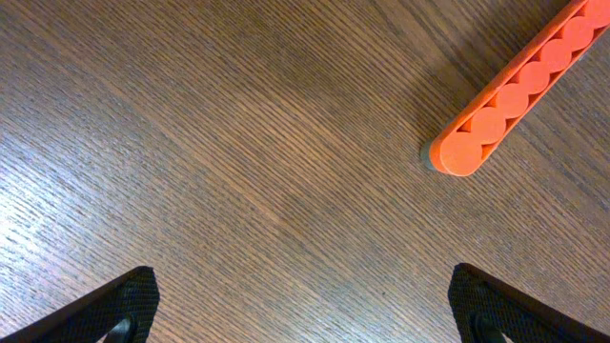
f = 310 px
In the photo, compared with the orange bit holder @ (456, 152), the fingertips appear lower.
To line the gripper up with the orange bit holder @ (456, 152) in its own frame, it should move 6.2 centimeters right and 2.4 centimeters up.
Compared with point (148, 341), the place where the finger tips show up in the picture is higher.
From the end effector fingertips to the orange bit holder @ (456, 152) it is 8.1 centimeters.
